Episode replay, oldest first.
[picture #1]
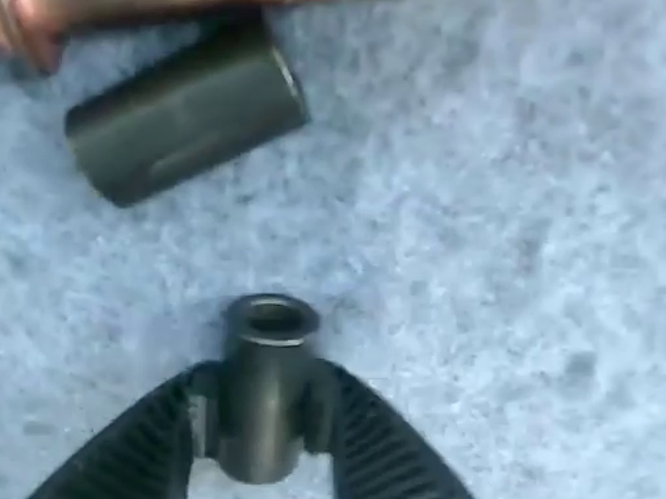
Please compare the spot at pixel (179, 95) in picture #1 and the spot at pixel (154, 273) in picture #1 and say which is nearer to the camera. spot at pixel (179, 95) in picture #1
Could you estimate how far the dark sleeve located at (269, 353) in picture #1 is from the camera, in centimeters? 10.2
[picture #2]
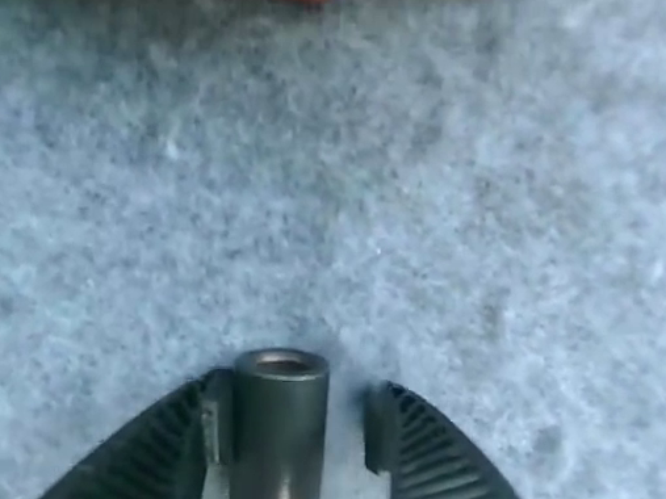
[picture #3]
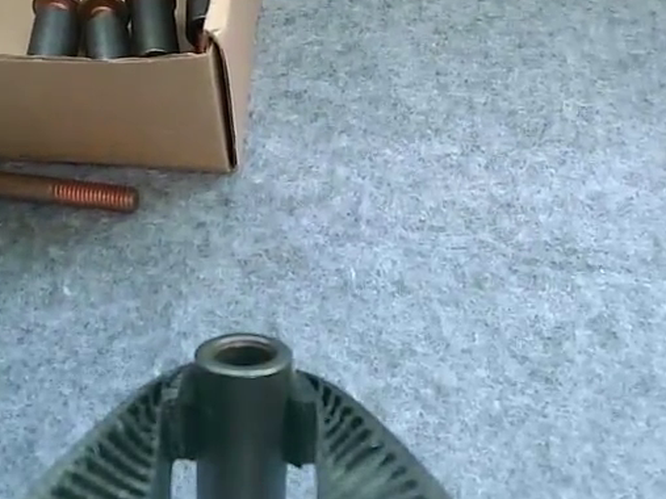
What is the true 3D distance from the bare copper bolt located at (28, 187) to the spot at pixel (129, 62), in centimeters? 7.2
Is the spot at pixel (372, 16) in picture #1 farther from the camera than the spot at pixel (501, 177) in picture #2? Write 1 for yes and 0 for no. 0
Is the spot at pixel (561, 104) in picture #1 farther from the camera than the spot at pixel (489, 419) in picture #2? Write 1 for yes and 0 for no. 0
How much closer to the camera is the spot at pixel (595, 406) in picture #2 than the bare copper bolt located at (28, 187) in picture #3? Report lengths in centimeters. 8.7
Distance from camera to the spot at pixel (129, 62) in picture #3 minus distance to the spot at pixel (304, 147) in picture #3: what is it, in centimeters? -6.0
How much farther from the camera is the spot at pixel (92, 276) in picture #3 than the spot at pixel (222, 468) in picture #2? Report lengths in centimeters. 9.2
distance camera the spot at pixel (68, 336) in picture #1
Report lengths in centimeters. 11.6
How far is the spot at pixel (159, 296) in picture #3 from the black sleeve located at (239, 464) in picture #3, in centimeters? 10.5
